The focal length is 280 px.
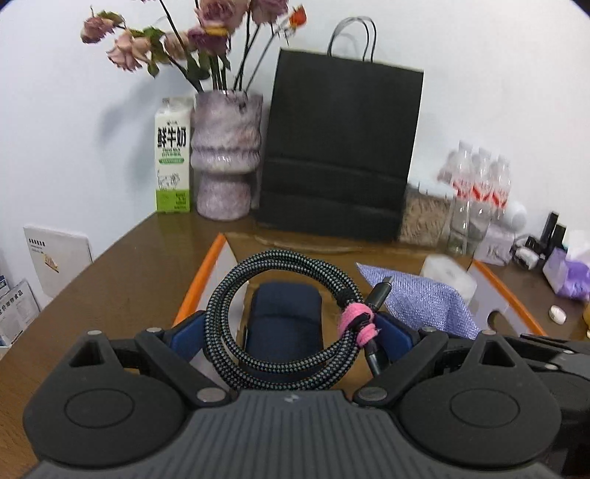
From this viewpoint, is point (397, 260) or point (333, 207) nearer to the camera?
point (397, 260)

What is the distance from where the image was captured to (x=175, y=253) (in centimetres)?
39.6

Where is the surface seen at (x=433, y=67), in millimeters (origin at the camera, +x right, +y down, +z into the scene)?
(306, -390, 450)

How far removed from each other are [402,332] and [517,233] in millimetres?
734

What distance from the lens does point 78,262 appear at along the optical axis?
0.743m

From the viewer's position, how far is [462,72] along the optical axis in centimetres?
44.1

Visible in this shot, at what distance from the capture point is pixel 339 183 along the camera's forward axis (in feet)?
1.562

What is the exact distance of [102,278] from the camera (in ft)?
1.022

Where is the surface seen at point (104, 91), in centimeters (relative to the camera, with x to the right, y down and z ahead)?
(-49.1, -40.4, 50.7)

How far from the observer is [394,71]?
37.8cm

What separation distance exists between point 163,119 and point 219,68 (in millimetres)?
152

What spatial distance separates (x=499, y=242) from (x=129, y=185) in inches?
35.53

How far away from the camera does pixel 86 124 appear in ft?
1.794

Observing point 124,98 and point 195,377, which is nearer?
point 195,377

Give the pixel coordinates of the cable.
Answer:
[280,317]

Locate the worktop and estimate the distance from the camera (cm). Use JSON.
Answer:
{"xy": [122, 280], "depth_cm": 31.8}

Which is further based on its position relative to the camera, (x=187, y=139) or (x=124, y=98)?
(x=124, y=98)

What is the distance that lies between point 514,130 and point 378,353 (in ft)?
2.345

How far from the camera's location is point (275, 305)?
270 mm
